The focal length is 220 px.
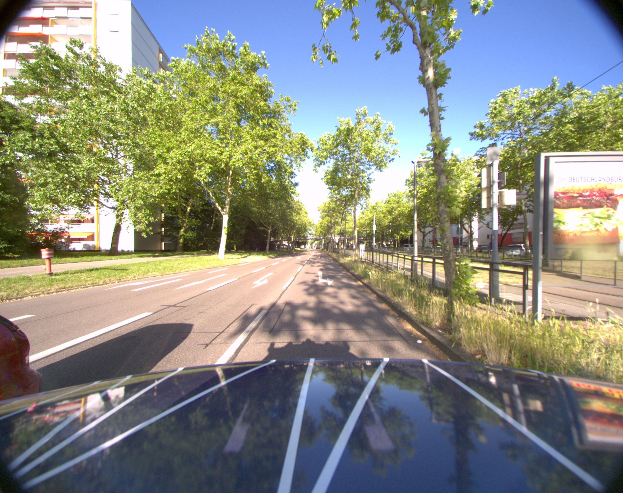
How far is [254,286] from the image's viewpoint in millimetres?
9844

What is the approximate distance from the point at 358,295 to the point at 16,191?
2223 cm

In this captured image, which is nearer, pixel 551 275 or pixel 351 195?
pixel 551 275

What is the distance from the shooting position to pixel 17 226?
14007 mm

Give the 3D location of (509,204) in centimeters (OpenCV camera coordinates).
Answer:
(480, -110, 534)

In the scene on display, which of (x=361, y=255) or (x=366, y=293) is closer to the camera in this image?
(x=366, y=293)

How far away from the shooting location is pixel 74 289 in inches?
354

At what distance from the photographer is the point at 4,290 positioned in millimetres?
7839

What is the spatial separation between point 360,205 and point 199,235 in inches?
1034

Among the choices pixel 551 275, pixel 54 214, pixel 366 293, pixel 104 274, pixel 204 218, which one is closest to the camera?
pixel 551 275

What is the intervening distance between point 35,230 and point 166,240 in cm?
3274

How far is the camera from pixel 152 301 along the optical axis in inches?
295

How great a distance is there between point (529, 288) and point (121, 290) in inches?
513

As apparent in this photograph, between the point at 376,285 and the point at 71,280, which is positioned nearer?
the point at 376,285

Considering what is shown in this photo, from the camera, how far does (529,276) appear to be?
3451 millimetres

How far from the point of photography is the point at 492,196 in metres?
5.62

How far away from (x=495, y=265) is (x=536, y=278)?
2.57 m

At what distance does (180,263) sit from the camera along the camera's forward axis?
17.4 meters

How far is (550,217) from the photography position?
3155mm

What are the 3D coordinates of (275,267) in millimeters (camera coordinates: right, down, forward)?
(-3154, 1568, 18462)

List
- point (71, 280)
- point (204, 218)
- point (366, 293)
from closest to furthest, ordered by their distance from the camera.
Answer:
point (366, 293)
point (71, 280)
point (204, 218)

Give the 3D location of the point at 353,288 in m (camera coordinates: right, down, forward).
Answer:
(1.60, 1.54, 8.62)

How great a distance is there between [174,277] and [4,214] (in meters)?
11.1
